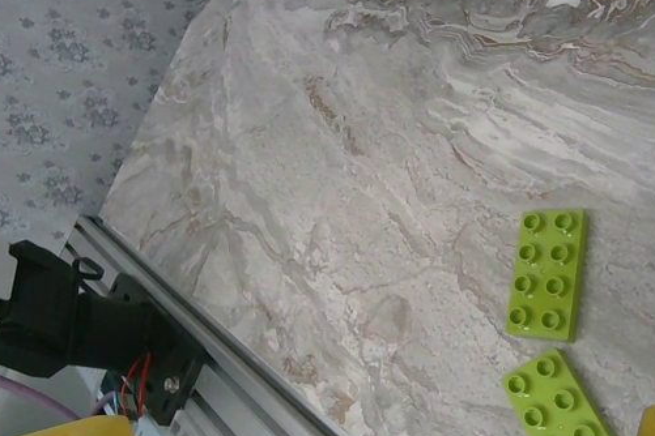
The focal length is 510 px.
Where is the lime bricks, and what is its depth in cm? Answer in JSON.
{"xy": [549, 270], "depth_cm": 24.5}
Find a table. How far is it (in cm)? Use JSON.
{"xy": [392, 124], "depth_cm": 36.0}
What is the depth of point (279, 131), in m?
0.448
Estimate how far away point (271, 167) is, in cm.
43.8
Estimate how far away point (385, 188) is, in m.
0.345
